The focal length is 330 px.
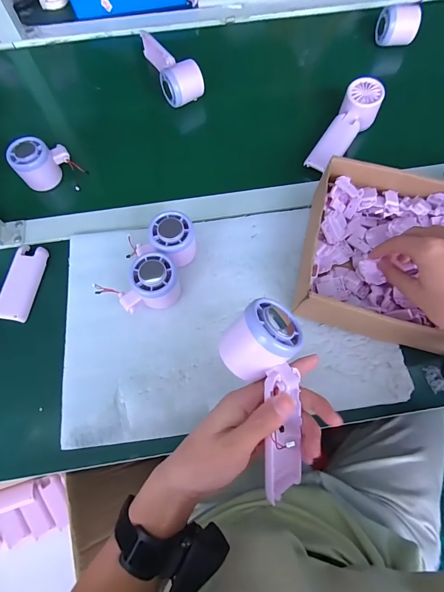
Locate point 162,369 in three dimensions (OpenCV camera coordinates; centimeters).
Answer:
(-7.1, 8.8, 39.4)

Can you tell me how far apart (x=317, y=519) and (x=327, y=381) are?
0.193 meters

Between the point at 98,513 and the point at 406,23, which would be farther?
the point at 406,23

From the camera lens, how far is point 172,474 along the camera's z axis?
277 mm

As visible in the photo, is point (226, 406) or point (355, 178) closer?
point (226, 406)

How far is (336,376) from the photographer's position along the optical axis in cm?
39.3

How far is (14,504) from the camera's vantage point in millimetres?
650

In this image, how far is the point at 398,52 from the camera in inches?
24.75

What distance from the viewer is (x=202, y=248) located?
1.492 ft

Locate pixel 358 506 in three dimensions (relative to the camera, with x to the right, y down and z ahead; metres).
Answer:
(0.204, 0.315, 0.491)

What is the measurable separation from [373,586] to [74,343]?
15.53 inches

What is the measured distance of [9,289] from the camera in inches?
16.89

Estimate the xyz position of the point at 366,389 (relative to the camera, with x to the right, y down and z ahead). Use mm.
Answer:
(170, 110, 386)

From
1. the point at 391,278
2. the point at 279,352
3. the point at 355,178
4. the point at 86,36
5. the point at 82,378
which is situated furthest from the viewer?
the point at 86,36

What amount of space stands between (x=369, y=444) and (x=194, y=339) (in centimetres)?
37.2

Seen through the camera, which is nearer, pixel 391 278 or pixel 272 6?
pixel 391 278

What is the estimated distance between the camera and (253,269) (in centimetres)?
44.3

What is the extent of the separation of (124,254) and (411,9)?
2.122 feet

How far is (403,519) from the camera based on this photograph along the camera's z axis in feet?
1.564

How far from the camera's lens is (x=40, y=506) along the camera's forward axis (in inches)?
25.75

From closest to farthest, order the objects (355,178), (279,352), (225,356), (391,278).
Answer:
(279,352) < (225,356) < (391,278) < (355,178)

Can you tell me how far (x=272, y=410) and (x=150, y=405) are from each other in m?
0.184

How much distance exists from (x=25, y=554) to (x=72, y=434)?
1.526 feet
